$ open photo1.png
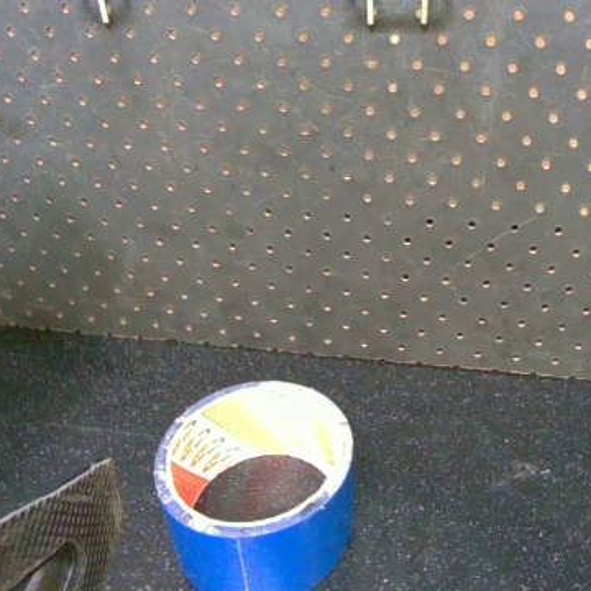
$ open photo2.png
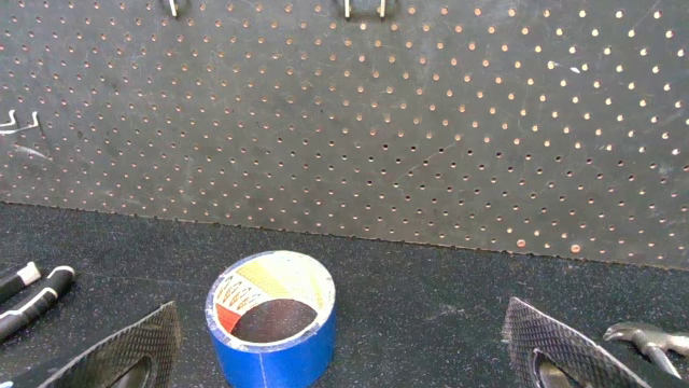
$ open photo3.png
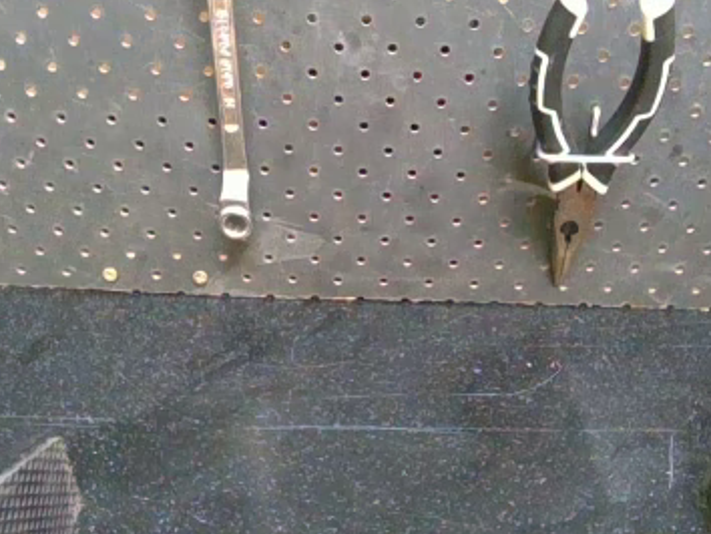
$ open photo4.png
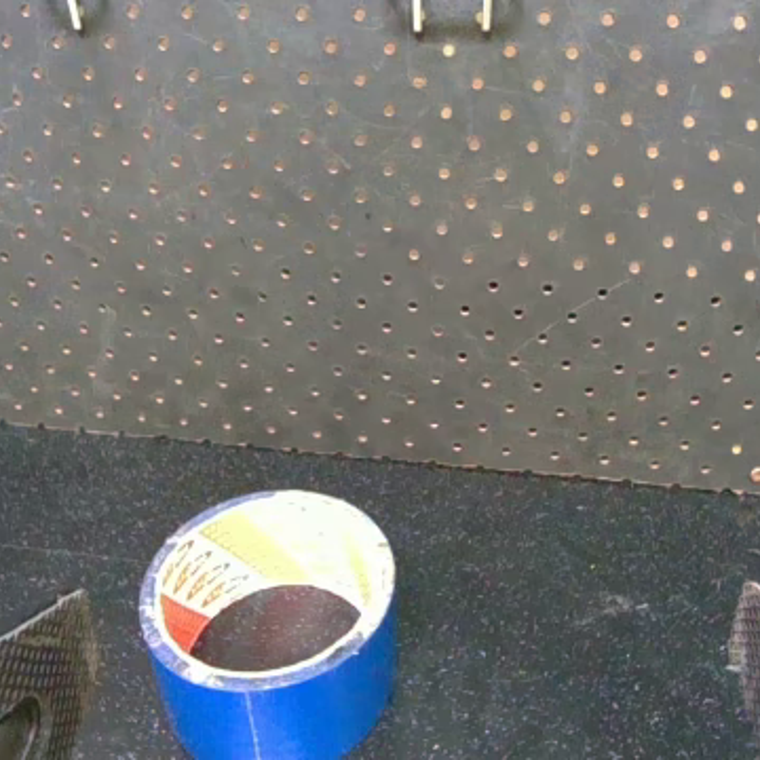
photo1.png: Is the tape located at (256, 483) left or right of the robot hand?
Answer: Left.
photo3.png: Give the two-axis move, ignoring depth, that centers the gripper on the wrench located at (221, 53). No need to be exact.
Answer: Left 3 inches; up 0 inches.
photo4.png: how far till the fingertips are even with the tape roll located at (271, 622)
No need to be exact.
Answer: About 5 inches.
